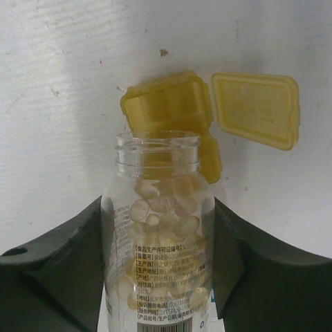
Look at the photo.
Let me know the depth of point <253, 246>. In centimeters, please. 7.9
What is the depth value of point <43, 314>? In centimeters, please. 6.5
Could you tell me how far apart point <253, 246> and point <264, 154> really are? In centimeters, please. 9.8
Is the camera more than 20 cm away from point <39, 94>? No.
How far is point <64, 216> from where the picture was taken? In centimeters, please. 18.9
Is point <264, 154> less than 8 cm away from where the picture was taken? No.
